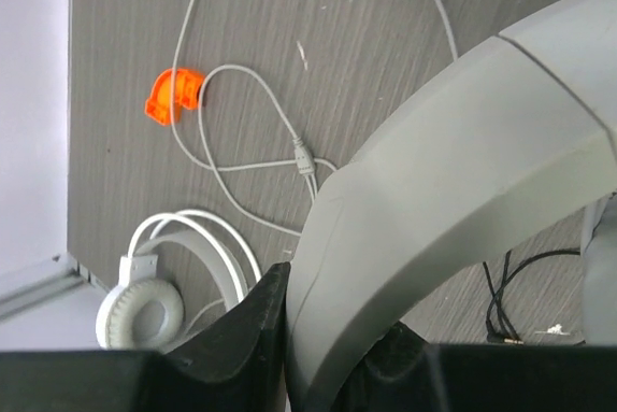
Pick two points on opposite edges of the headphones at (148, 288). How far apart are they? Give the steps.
Actual size: about 19.1 cm
Opposite edges: (96, 323), (236, 232)
Size in pixels = sqrt((236 - 96)^2 + (323 - 232)^2) = 167 px
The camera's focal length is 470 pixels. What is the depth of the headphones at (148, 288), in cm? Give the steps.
Depth = focal length * actual size / size in pixels = 470 * 19.1 / 167 = 53.8 cm
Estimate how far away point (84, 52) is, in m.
0.552
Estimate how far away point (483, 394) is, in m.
0.032
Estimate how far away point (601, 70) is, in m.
0.068
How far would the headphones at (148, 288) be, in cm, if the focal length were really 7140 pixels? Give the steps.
Depth = focal length * actual size / size in pixels = 7140 * 19.1 / 167 = 816.6 cm
